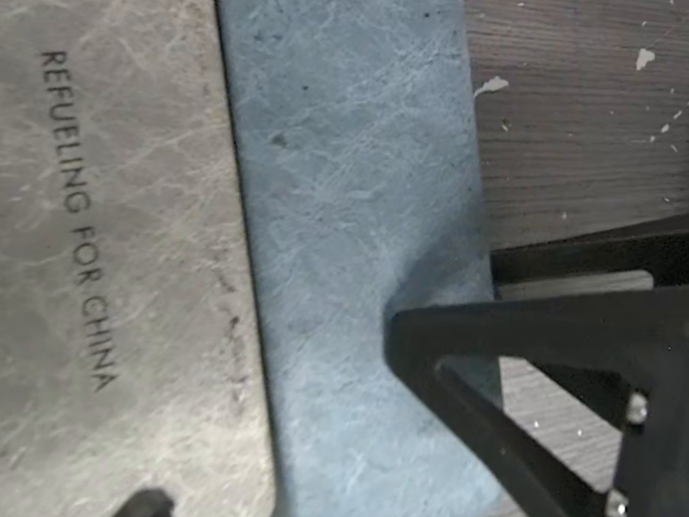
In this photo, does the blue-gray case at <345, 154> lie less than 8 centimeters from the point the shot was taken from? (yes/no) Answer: No.
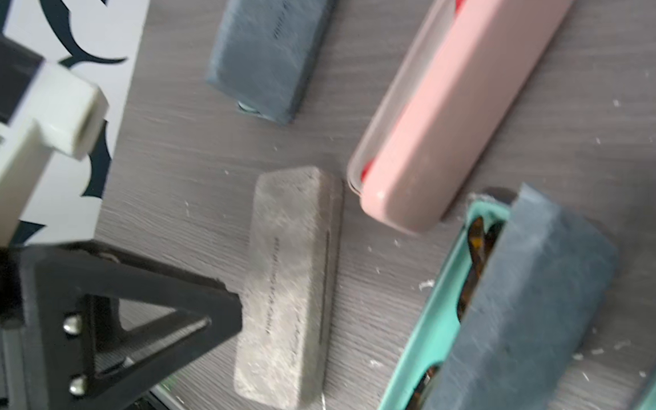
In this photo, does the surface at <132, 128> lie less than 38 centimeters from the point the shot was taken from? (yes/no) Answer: No.
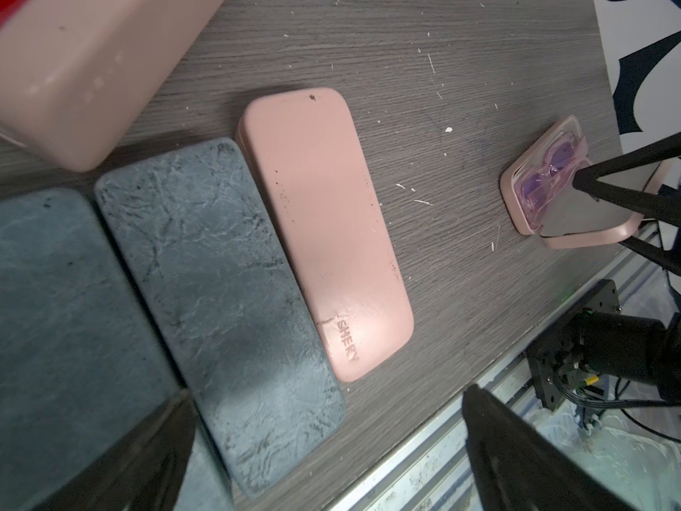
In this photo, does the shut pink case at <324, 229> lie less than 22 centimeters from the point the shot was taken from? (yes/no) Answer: Yes.
